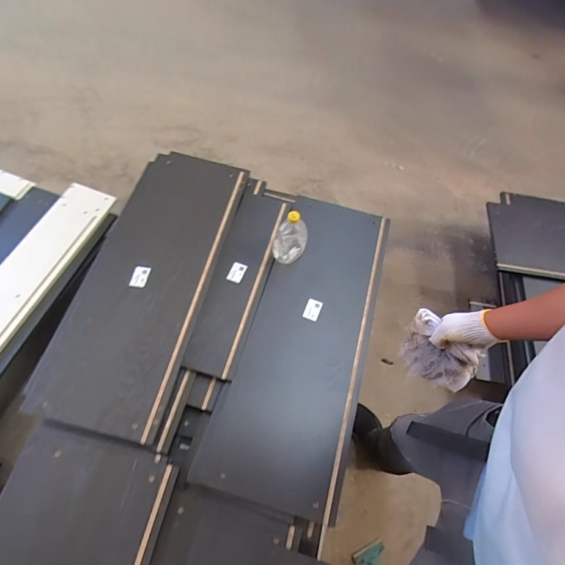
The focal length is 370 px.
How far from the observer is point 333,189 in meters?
1.84

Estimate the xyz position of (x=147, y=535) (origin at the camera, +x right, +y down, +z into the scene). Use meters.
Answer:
(-0.286, 0.534, 0.781)

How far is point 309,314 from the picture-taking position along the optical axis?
3.359 ft

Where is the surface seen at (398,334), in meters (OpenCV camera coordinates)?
(0.452, 0.203, 1.436)

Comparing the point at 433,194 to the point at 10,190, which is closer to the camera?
the point at 10,190

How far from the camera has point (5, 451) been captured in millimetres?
1122

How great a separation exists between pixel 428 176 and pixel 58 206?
5.400 ft

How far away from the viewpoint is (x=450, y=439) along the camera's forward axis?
652 millimetres

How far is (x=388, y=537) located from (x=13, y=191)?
5.630 feet

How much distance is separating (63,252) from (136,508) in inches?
35.17

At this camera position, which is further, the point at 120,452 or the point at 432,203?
the point at 432,203

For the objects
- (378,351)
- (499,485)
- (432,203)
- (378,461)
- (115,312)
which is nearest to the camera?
(499,485)

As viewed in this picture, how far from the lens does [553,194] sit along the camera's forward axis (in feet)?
6.28

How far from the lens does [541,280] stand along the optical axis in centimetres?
129.7

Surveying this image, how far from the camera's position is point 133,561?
30.02 inches

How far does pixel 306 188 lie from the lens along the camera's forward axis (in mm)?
1765

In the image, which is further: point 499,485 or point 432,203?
point 432,203

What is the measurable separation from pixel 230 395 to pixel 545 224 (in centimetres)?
133.9

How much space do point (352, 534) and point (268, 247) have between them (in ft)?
2.94

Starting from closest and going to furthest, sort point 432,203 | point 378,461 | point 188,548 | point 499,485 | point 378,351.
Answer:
point 499,485, point 188,548, point 378,461, point 378,351, point 432,203

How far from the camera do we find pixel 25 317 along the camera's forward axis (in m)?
1.21

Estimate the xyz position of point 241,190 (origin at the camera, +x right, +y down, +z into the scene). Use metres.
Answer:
(-0.134, -0.298, 1.198)

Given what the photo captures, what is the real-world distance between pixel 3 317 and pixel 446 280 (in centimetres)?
161.7
